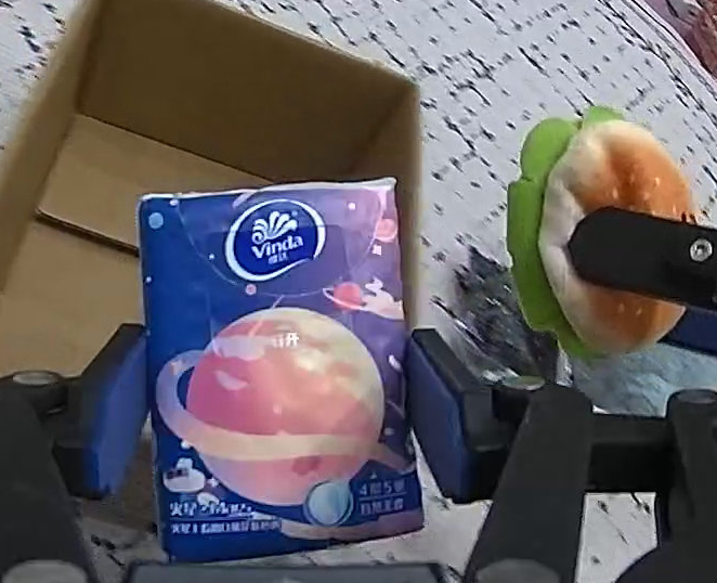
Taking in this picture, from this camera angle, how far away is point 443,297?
1.394ft

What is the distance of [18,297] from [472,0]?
399mm

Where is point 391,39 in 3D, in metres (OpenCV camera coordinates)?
(0.023, -0.163, 0.509)

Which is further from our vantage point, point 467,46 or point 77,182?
point 467,46

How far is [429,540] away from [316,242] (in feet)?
0.781

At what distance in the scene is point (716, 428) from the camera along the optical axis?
0.092 meters

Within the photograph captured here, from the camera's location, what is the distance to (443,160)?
0.476 meters

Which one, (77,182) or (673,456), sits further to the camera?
(77,182)

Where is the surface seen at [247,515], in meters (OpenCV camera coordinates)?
(-0.018, 0.038, 0.131)

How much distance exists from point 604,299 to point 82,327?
0.732 feet

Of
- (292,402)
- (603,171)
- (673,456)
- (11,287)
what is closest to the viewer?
(673,456)

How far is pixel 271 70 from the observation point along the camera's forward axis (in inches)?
13.80

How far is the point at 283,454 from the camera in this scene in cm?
13.3

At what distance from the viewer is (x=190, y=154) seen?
0.392 meters

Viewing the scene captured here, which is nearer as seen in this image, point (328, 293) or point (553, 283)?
point (328, 293)

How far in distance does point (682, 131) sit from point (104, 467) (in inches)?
23.48

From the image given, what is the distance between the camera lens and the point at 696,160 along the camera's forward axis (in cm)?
59.1

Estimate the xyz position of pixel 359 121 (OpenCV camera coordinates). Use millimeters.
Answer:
(1, -78, 370)

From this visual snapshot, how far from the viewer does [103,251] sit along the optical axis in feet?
1.131

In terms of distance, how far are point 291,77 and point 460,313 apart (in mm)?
149

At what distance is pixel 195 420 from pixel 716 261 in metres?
0.102

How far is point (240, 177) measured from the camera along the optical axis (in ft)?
1.314

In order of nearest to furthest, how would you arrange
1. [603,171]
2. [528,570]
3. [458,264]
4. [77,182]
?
[528,570] < [603,171] < [77,182] < [458,264]
